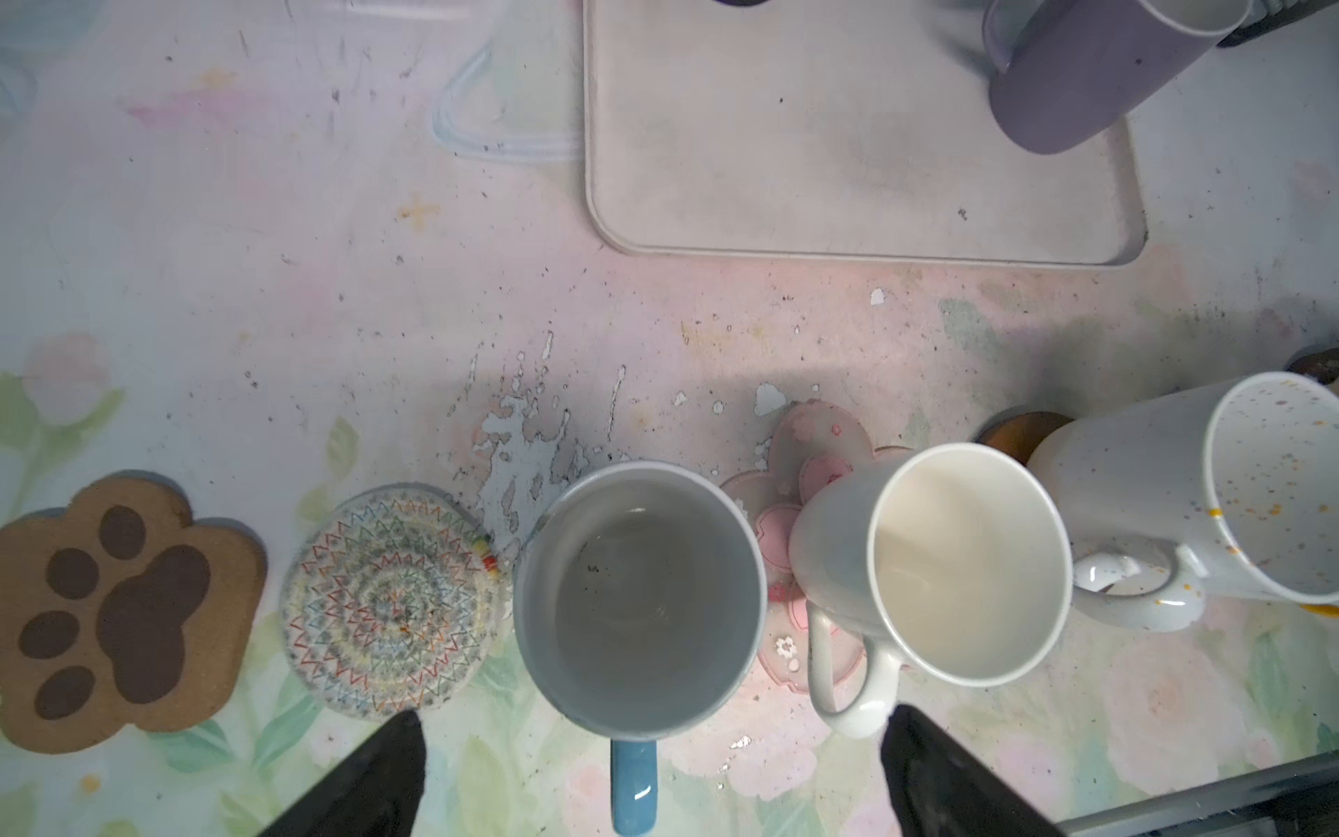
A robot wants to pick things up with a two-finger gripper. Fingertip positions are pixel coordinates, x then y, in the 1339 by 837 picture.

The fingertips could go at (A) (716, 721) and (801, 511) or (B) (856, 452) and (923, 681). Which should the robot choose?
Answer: B

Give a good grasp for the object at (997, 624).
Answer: [[914, 442], [922, 677]]

